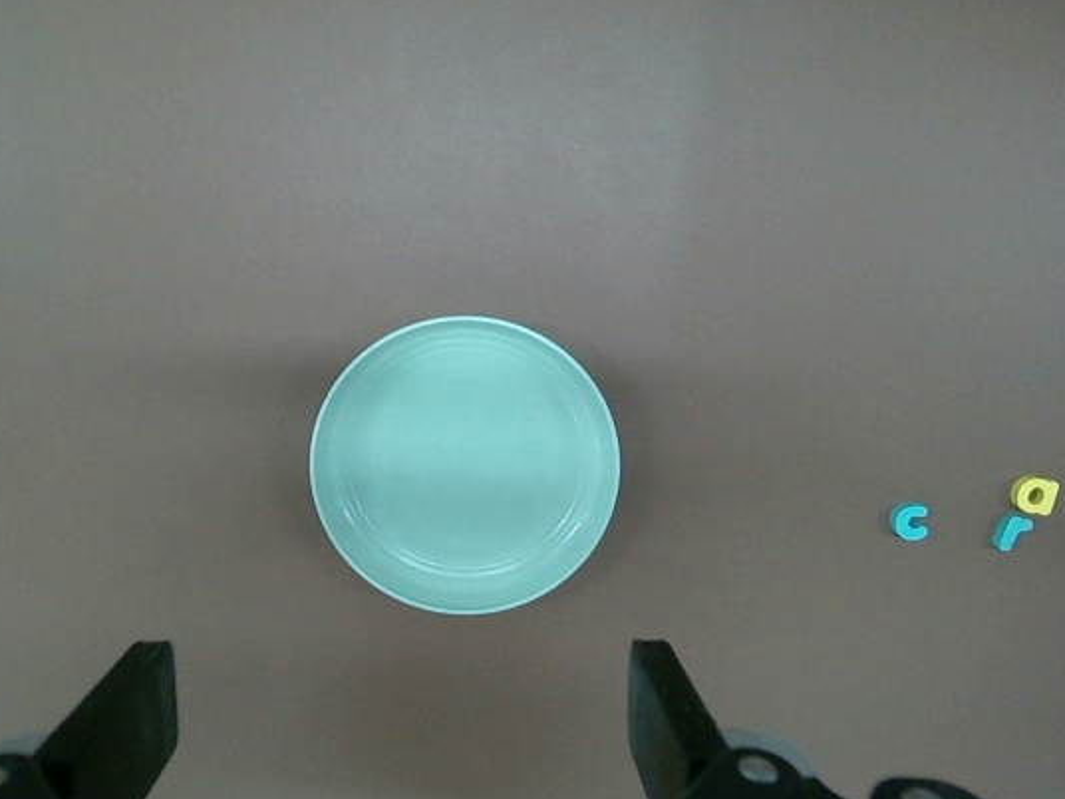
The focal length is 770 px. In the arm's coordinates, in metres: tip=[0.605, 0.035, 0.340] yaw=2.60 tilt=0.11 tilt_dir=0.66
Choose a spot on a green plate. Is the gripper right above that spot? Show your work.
Green plate: at (467, 446)
Going straight down, the gripper lands at: (457, 364)
Error right in the picture ≈ 0.006 m
Error up in the picture ≈ -0.055 m
Picture right, in the arm's axes = (cos(yaw), sin(yaw)) = (cos(2.60), sin(2.60)) = (-0.857, 0.516)
Picture up, in the arm's axes = (-sin(yaw), cos(yaw)) = (-0.516, -0.857)
Move = error right * picture right + error up * picture up = 0.006 * (-0.857, 0.516) + (-0.055) * (-0.516, -0.857) = (0.023, 0.050) m
Target = tip + move = (0.605, 0.035) + (0.023, 0.050) = (0.628, 0.085) m
Distance to move = sqrt(0.023^2 + 0.050^2) = 0.055 m
Lined up (within 0.02 m)? 0.055 >= 0.02, so no
